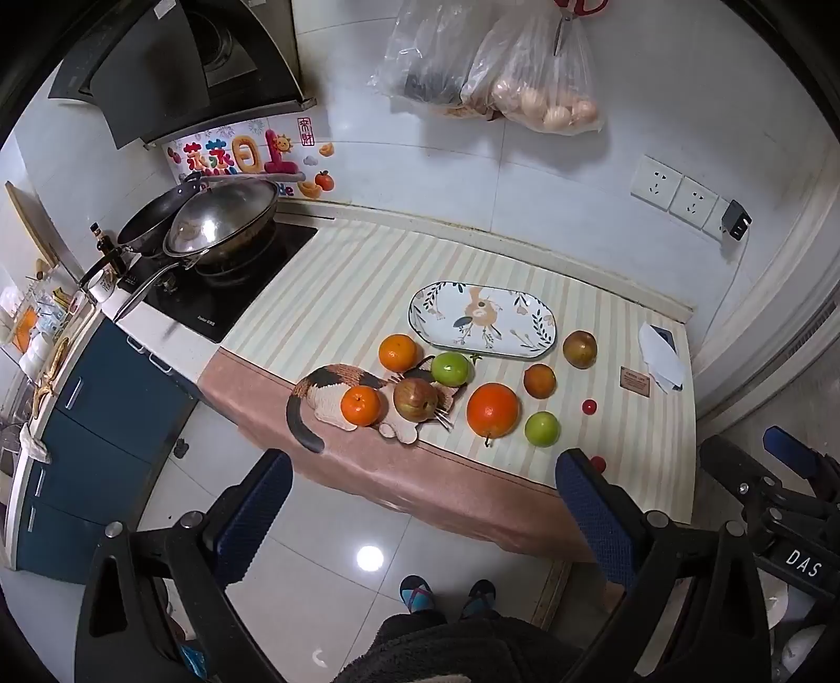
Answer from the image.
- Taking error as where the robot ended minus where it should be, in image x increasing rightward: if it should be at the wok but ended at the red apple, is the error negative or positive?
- Positive.
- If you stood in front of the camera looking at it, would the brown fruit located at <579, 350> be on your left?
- Yes.
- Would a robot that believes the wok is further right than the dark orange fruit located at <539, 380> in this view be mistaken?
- Yes.
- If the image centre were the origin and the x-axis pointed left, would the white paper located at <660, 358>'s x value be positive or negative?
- Negative.
